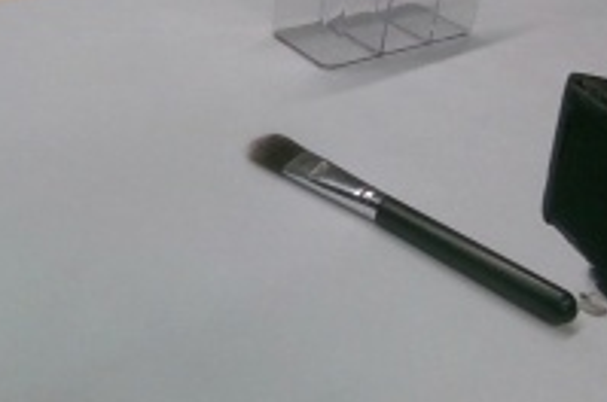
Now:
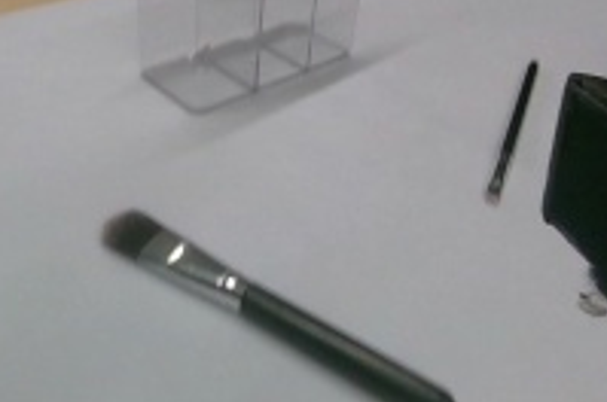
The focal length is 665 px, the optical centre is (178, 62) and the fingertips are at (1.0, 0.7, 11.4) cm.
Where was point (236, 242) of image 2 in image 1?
[367, 169]
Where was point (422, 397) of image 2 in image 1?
[546, 295]
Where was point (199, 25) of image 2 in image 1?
out of view
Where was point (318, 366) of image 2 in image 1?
[448, 267]
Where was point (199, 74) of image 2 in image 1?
[330, 38]
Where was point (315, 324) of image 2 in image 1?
[447, 231]
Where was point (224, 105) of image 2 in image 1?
[352, 64]
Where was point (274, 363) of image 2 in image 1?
[407, 260]
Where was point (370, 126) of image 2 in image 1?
[491, 94]
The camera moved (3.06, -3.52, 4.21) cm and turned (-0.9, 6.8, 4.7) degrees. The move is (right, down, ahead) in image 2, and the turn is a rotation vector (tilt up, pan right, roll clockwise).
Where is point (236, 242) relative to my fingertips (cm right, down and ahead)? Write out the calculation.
Same point in image 1: (367, 169)
Lens distortion: small
Corrected for the turn = (367, 169) rotated by (0.9, -6.8, -4.7) degrees = (291, 143)
Parallax in y = 143 - 242 = -99 px
Pixels from centre = 143 - 62 = 81 px
Depth = (focal length * move down - pixels from centre * move ahead) / parallax = (665 * (-3.52) - 81 * 4.21) / (-99) = (-2340.8 - 341.01) / (-99) = -2681.81 / (-99) = 27.1 cm
Right of the camera = (x - centre x) * depth / focal length = (236 - 178) * 27.1 / 665 = 2.4 cm
Down from the camera = (y - centre y) * depth / focal length = (242 - 62) * 27.1 / 665 = 7.3 cm
From the fingertips = (right, down, depth) - fingertips = (2.4, 7.3, 27.1) - (1.0, 0.7, 11.4) = (1.4, 6.6, 15.7) cm
Between the fingers? no
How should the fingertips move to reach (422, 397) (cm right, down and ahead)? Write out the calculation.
Same point in image 1: (546, 295)
Lens distortion: small
Corrected for the turn = (546, 295) rotated by (0.9, -6.8, -4.7) degrees = (463, 245)
Parallax in y = 245 - 397 = -152 px
Pixels from centre = 245 - 62 = 183 px
Depth = (focal length * move down - pixels from centre * move ahead) / parallax = (665 * (-3.52) - 183 * 4.21) / (-152) = (-2340.8 - 770.43) / (-152) = -3111.23 / (-152) = 20.5 cm
Right of the camera ≈ 7.6 cm
Down from the camera ≈ 10.5 cm
From the fingertips = (right, down, depth) - fingertips = (7.6, 10.5, 20.5) - (1.0, 0.7, 11.4) = (6.6, 9.8, 9.1) cm
Between the fingers? no
